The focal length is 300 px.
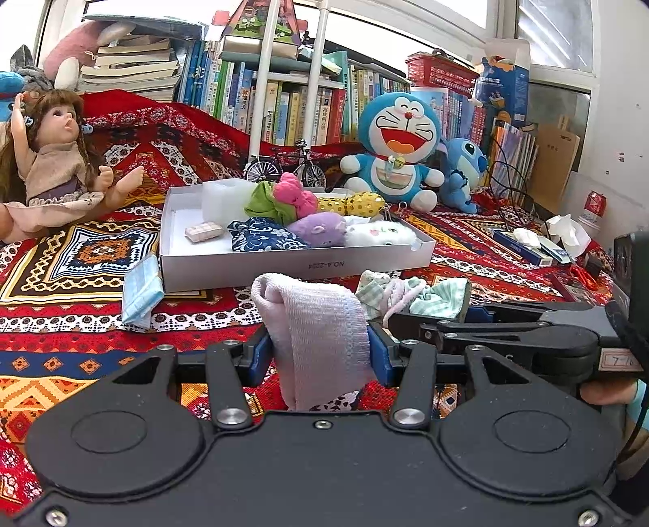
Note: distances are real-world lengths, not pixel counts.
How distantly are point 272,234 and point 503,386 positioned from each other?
0.833 feet

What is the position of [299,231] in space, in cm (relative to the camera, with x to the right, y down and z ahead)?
(-2.4, -2.6, 31.8)

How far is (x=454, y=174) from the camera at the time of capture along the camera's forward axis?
0.626 m

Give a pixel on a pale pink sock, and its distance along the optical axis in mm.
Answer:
[316,324], 120 mm

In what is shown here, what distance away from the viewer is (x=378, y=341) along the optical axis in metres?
0.117

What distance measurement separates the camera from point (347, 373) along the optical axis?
124mm

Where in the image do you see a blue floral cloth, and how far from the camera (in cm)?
(264,237), 28.3 cm

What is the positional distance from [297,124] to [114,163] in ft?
1.270

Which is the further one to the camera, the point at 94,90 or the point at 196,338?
the point at 94,90

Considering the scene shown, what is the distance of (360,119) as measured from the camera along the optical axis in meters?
0.561

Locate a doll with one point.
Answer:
(56, 161)

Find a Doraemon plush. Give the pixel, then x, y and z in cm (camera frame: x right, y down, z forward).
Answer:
(398, 146), at (14.8, -21.5, 55.3)

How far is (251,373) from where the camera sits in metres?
0.096

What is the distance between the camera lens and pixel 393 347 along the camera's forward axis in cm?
10.6

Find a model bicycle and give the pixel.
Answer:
[283,166]

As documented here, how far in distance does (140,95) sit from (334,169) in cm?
43.0

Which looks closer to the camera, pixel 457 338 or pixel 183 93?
pixel 457 338

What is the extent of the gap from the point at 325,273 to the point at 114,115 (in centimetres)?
43.8

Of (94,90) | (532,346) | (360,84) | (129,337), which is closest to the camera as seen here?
(532,346)

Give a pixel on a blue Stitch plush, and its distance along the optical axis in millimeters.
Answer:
(463, 170), 658 millimeters

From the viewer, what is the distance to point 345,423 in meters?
0.059

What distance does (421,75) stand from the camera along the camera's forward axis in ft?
2.364

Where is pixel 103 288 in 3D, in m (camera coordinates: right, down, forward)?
(-0.195, 0.029, 0.217)
